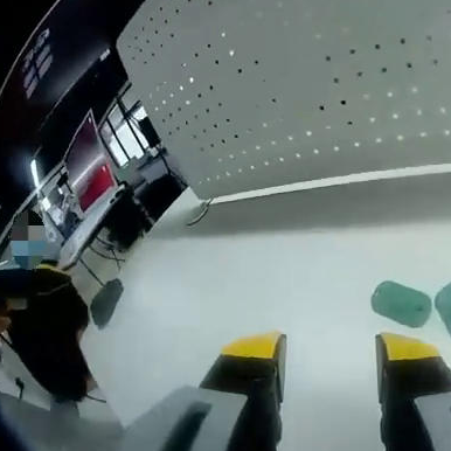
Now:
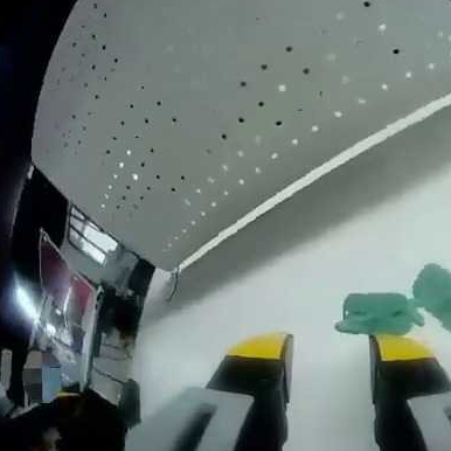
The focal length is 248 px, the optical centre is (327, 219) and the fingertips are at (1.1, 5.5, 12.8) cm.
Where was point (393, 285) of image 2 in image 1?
[419, 287]
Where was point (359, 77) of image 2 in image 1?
[427, 112]
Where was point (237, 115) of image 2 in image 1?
[317, 100]
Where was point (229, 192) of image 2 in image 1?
[284, 159]
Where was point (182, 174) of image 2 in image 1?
[250, 128]
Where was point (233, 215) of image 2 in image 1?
[280, 179]
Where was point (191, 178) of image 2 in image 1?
[255, 134]
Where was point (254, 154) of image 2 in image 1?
[318, 139]
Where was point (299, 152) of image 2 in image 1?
[357, 154]
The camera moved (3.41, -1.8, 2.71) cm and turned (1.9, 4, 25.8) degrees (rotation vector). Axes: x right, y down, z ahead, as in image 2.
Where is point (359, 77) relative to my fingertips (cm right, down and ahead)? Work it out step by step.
Match in image 1: (427, 112)
Lens distortion: too large to triangulate
Depth ≈ 19.3 cm
Right of the camera ≈ 2.9 cm
Down from the camera ≈ -12.6 cm
From the fingertips = (right, down, depth) − fingertips = (2.9, -12.6, 19.3) − (1.1, 5.5, 12.8) = (1.8, -18.1, 6.5) cm
Between the fingers? no
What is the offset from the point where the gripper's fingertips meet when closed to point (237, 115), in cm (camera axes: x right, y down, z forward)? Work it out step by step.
Match in image 1: (317, 100)
Lens distortion: too large to triangulate
Depth ≈ 20.7 cm
Right of the camera ≈ -8.4 cm
Down from the camera ≈ -9.8 cm
From the fingertips = (right, down, depth) − fingertips = (-8.4, -9.8, 20.7) − (1.1, 5.5, 12.8) = (-9.5, -15.3, 7.9) cm
Between the fingers? no
